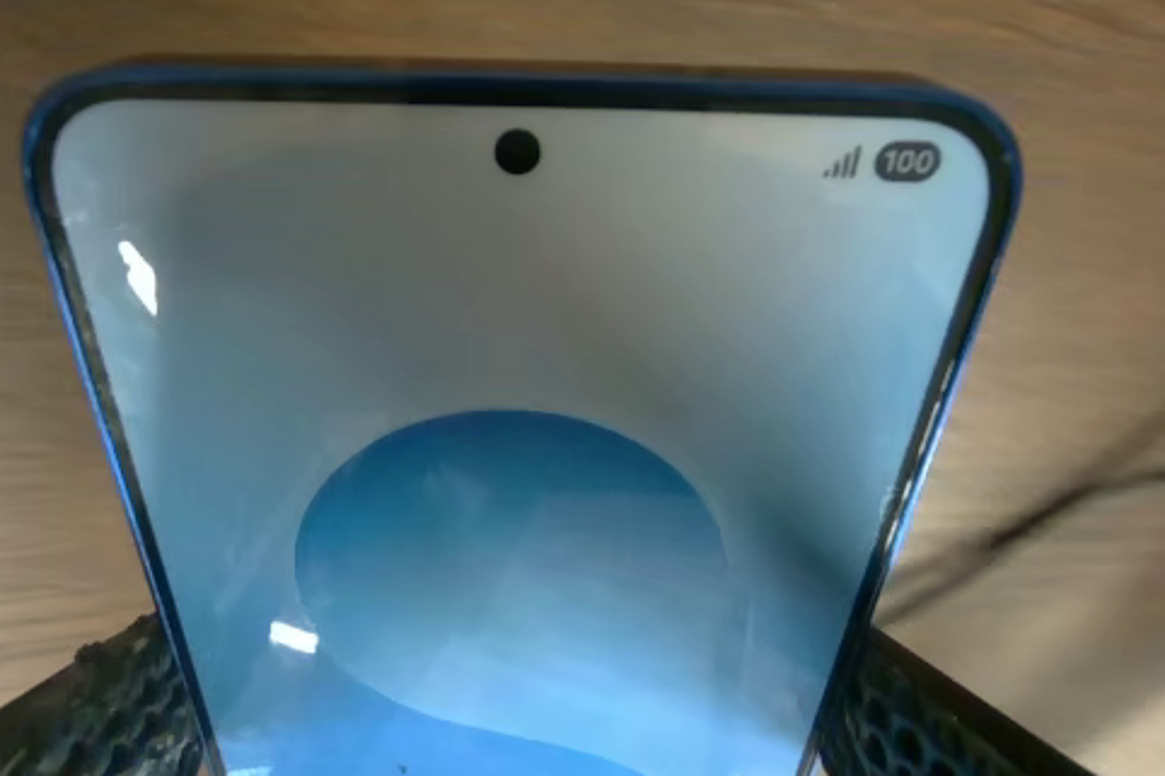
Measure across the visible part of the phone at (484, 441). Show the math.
True size ≈ 7.8 cm
Edges: (105, 438), (931, 445)
Size in the image = √((931 - 105)² + (445 - 438)²) = 826 px
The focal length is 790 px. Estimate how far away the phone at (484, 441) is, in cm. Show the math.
Depth = focal length · true size / size in the image = 790 · 7.8 / 826 = 7.5 cm
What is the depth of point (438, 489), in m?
0.076
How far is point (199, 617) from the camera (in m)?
0.083
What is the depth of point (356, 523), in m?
0.077
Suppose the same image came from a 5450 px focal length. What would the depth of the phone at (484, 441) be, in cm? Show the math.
Depth = focal length · true size / size in the image = 5450 · 7.8 / 826 = 51.5 cm
